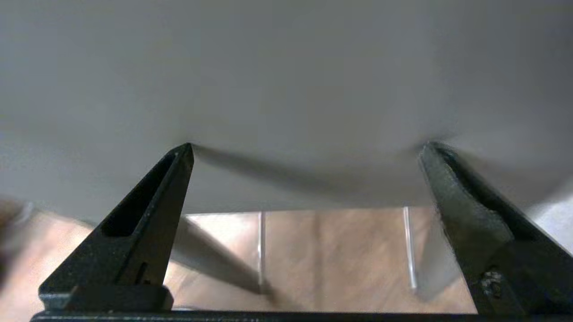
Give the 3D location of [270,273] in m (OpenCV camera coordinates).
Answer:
(-0.047, 0.285, 0.729)

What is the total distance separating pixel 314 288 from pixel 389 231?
23.3 cm

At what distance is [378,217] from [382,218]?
0.44 inches

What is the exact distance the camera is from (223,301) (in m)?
0.71

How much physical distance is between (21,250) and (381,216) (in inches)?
50.82

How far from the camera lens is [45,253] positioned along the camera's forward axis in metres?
1.02

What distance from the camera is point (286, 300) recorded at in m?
0.69

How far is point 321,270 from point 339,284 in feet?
0.17

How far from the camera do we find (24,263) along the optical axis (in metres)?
1.02

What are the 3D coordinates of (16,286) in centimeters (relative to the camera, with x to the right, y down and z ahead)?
(-93.6, 43.0, 97.9)

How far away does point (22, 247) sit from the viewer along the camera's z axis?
42.11 inches

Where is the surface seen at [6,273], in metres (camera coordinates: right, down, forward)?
(-1.008, 0.400, 1.017)

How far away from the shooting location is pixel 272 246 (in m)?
0.76

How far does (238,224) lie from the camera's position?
82.8cm

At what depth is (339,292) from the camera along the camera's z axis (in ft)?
2.18

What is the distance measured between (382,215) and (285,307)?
1.073ft

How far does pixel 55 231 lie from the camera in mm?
1062
